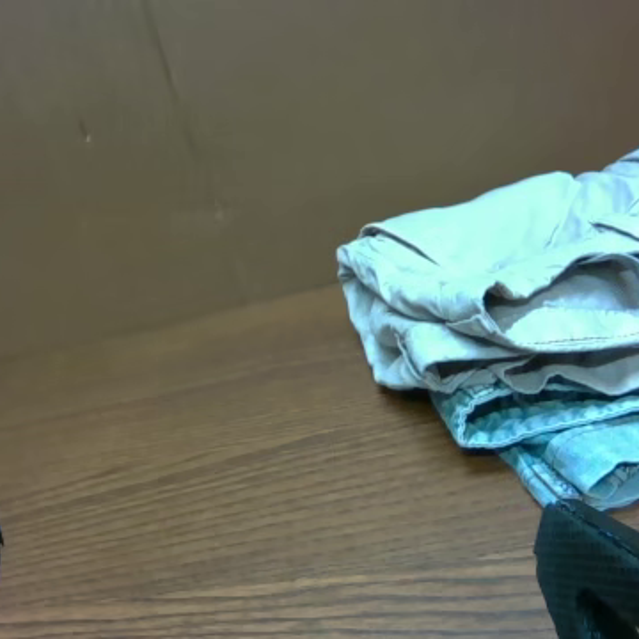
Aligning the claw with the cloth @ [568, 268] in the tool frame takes 0.174 metres right and 0.041 metres down.
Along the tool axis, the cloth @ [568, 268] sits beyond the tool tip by 0.244 metres.
